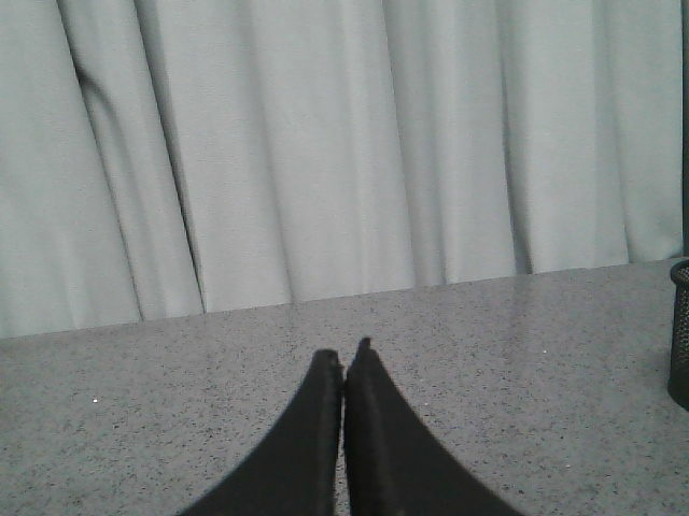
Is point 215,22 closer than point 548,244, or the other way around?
point 215,22

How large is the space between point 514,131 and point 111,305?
0.527 metres

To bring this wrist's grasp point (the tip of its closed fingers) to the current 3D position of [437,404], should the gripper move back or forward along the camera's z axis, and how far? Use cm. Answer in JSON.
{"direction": "forward", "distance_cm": 30.6}

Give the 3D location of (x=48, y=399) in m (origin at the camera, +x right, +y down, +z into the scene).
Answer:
(-0.264, 0.145, 0.477)

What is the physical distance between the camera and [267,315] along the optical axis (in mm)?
620

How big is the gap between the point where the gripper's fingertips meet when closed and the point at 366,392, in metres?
0.025

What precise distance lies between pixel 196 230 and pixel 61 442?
10.22 inches

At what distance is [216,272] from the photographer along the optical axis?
626 millimetres

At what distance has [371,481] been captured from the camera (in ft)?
0.233

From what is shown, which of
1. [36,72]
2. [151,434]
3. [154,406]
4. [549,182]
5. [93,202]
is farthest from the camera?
[549,182]

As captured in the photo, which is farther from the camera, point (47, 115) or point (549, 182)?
point (549, 182)

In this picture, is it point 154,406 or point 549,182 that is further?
point 549,182

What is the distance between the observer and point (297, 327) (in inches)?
22.89

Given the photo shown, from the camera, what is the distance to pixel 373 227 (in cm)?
62.9

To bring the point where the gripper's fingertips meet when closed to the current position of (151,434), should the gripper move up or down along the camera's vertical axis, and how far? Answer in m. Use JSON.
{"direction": "down", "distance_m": 0.120}

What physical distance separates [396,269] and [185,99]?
1.026ft

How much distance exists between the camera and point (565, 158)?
649 millimetres

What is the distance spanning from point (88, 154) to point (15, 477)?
33.0 cm

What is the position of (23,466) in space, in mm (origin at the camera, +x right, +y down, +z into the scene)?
(-234, 167, 388)

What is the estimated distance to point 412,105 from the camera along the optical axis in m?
0.631

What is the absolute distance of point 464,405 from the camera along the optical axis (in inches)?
16.44

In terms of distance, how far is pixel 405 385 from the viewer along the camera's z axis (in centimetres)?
45.3

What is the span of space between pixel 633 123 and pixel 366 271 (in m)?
0.393

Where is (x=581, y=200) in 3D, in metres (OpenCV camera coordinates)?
(0.293, -0.045, 0.662)

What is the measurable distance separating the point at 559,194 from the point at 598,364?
0.862 ft

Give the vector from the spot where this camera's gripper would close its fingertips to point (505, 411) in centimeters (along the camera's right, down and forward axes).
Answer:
(12.3, 10.0, 29.1)

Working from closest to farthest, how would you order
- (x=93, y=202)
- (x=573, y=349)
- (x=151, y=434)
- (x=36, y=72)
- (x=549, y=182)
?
(x=151, y=434)
(x=573, y=349)
(x=36, y=72)
(x=93, y=202)
(x=549, y=182)
